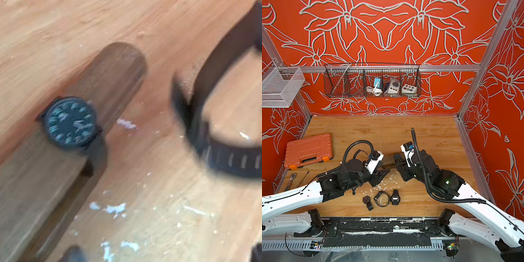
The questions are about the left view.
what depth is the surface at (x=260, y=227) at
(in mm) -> 334 mm
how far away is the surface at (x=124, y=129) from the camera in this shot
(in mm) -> 374 mm
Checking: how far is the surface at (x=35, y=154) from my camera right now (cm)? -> 28.8 cm
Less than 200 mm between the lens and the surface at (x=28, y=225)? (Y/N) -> N
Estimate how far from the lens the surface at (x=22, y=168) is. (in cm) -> 28.0 cm
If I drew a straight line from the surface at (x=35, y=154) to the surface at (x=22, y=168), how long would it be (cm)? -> 1.5 cm
